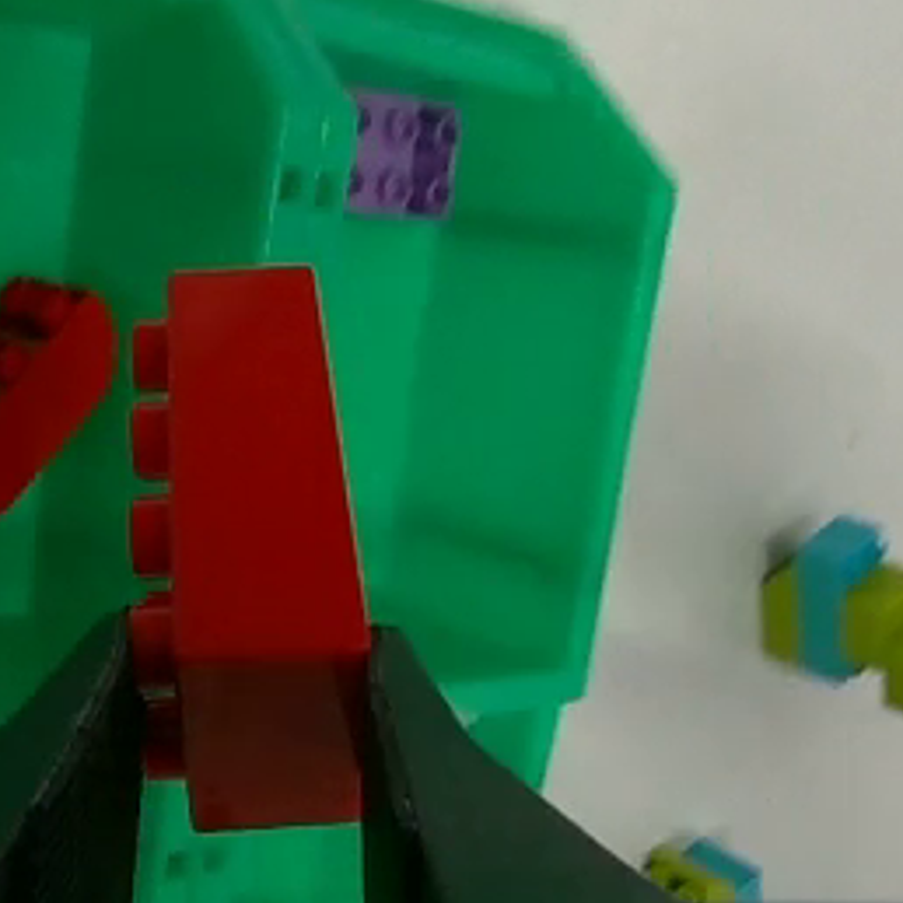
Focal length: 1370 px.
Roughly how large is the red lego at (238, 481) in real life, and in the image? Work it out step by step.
True size: about 6.7 cm
Opposite edges: (224, 275), (263, 823)
Size in the image = sqrt((263 - 224)^2 + (823 - 275)^2) = 549 px
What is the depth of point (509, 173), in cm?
38.4
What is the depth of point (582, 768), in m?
0.538
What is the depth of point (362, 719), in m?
0.132
